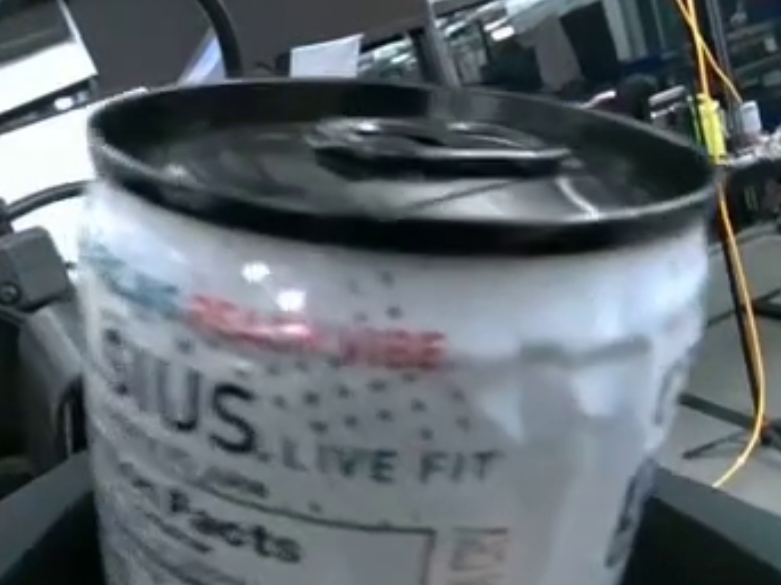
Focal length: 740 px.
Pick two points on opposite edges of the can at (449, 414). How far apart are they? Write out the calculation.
True size ≈ 5.4 cm
Opposite edges: (90, 414), (672, 414)
Size in pixels = 672 − 90 = 582 px
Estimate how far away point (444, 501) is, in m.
0.060
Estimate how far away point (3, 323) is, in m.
0.213
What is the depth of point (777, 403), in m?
2.390
